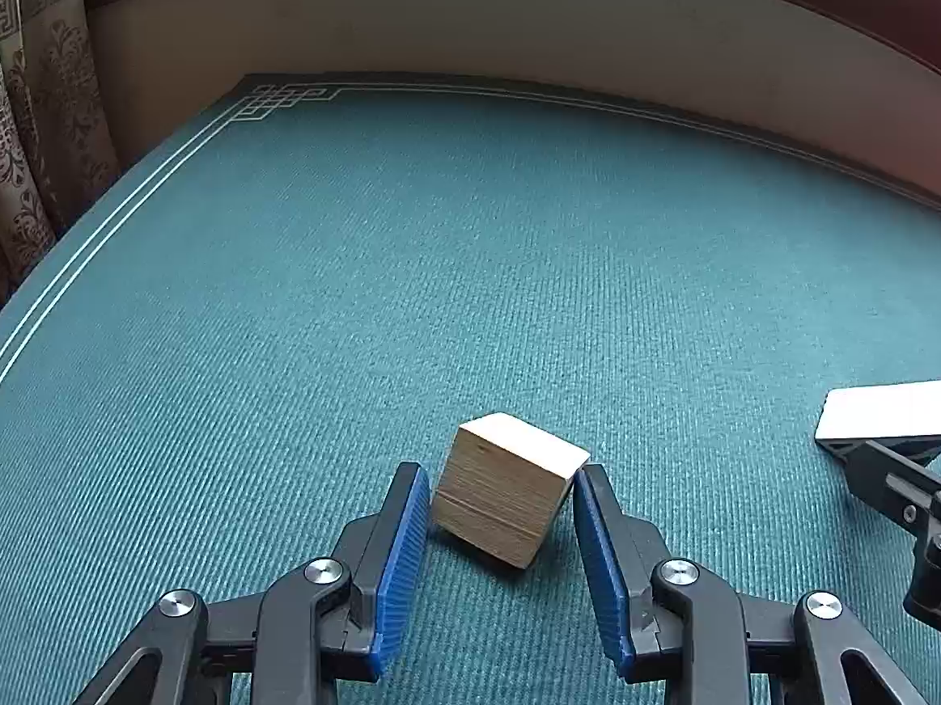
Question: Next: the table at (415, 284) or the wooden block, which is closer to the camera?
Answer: I'd say the wooden block.

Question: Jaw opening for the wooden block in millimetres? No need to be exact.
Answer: Looks like 30mm.

